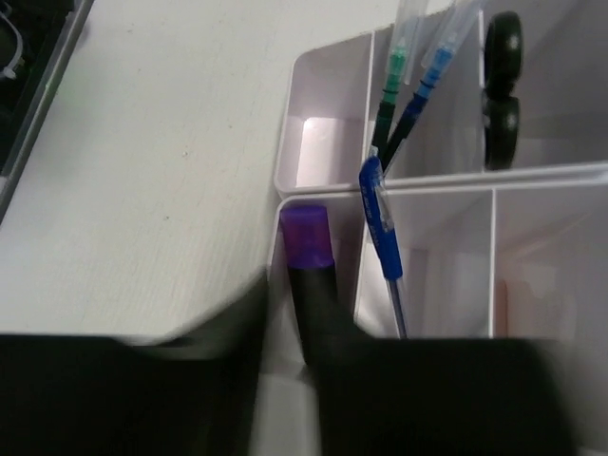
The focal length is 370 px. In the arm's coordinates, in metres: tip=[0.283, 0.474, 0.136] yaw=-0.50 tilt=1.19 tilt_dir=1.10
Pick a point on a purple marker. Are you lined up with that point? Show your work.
Purple marker: at (312, 256)
Where the gripper would land if lowered vertically: (303, 307)
Error right in the image ≈ 0.009 m
Error up in the image ≈ 0.017 m
Image right, in the arm's axes = (cos(yaw), sin(yaw)) = (cos(-0.50), sin(-0.50)) = (0.878, -0.479)
Image up, in the arm's axes = (-sin(yaw), cos(yaw)) = (0.479, 0.878)
Move = error right * image right + error up * image up = 0.009 * (0.878, -0.479) + 0.017 * (0.479, 0.878) = (0.016, 0.011) m
Goal = tip + move = (0.283, 0.474) + (0.016, 0.011) = (0.299, 0.485) m
Length of the move = sqrt(0.016^2 + 0.011^2) = 0.019 m
Lined up (within 0.02 m)? 0.019 < 0.02, so yes
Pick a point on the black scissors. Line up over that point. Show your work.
Black scissors: at (502, 76)
Where the gripper would land if lowered vertically: (303, 307)
Error right in the image ≈ 0.083 m
Error up in the image ≈ 0.071 m
Image right, in the arm's axes = (cos(yaw), sin(yaw)) = (cos(-0.50), sin(-0.50)) = (0.878, -0.479)
Image up, in the arm's axes = (-sin(yaw), cos(yaw)) = (0.479, 0.878)
Move = error right * image right + error up * image up = 0.083 * (0.878, -0.479) + 0.071 * (0.479, 0.878) = (0.107, 0.023) m
Goal = tip + move = (0.283, 0.474) + (0.107, 0.023) = (0.390, 0.497) m
Length of the move = sqrt(0.107^2 + 0.023^2) = 0.109 m
Already lined up (within 0.02 m)? 0.109 >= 0.02, so no
